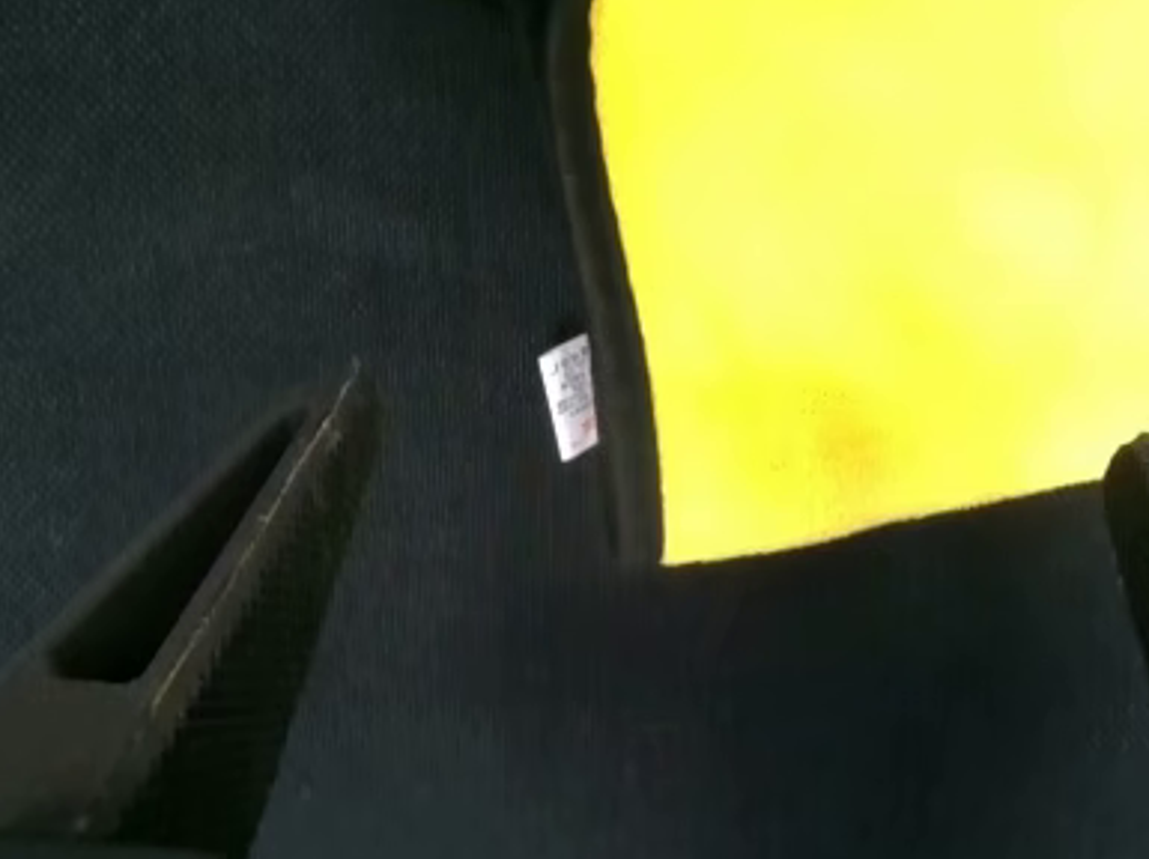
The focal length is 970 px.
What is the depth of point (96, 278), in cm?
18.9
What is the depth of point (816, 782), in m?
0.234
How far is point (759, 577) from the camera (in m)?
0.222
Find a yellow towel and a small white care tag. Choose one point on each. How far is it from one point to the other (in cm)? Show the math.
Yellow towel: at (1037, 222), depth ≈ 20.6 cm
Small white care tag: at (568, 362), depth ≈ 20.6 cm
Difference across the image ≈ 10.5 cm
Depth difference = 20.6 − 20.6 = 0.0 cm
Total distance = √(difference across the image² + depth difference²) = √(10.5² + 0.0²) = 10.5 cm
